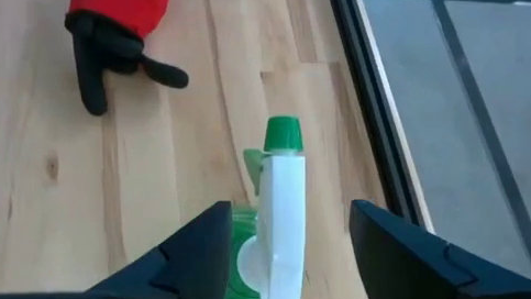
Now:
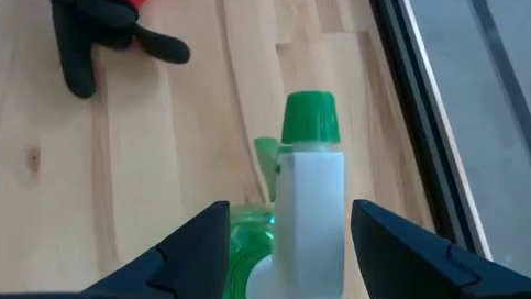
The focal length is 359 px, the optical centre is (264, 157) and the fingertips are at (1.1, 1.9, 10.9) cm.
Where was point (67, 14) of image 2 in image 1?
[85, 46]
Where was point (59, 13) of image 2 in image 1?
[79, 45]
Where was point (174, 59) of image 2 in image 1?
[174, 85]
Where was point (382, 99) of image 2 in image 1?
[350, 120]
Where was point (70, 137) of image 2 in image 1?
[84, 149]
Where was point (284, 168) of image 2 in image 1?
[265, 170]
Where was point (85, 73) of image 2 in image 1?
[99, 95]
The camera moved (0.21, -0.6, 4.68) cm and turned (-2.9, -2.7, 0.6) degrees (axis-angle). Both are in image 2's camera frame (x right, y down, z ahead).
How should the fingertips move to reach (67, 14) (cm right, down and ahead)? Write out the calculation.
Match in image 1: (85, 46)
Lens distortion: small
With the camera's turn undone = (85, 46) rotated by (2.9, 2.7, -0.6) degrees = (102, 30)
Parallax in x = 102 - 67 = 35 px
Pixels from centre = 102 - 264 = -162 px
Depth = (focal length * move right - pixels from centre * move ahead) / parallax = (359 * 0.21 - (-162) * 4.68) / 35 = (75.39 - (-758.16)) / 35 = 833.55 / 35 = 23.8 cm
Right of the camera: about -13.3 cm
Down from the camera: about -9.6 cm
From the fingertips = (right, down, depth) - fingertips = (-13.3, -9.6, 23.8) - (1.1, 1.9, 10.9) = (-14.4, -11.5, 12.9) cm
Would the fingertips close on that exact spot? no
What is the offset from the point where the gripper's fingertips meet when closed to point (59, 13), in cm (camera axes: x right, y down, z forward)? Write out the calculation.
Match in image 1: (79, 45)
Lens distortion: small
With the camera's turn undone = (79, 45) rotated by (2.9, 2.7, -0.6) degrees = (96, 29)
Parallax in x = 96 - 59 = 37 px
Pixels from centre = 96 - 264 = -168 px
Depth = (focal length * move right - pixels from centre * move ahead) / parallax = (359 * 0.21 - (-168) * 4.68) / 37 = (75.39 - (-786.24)) / 37 = 861.63 / 37 = 23.3 cm
Right of the camera: about -13.5 cm
Down from the camera: about -9.5 cm
From the fingertips = (right, down, depth) - fingertips = (-13.5, -9.5, 23.3) - (1.1, 1.9, 10.9) = (-14.6, -11.4, 12.4) cm
Would the fingertips close on that exact spot? no
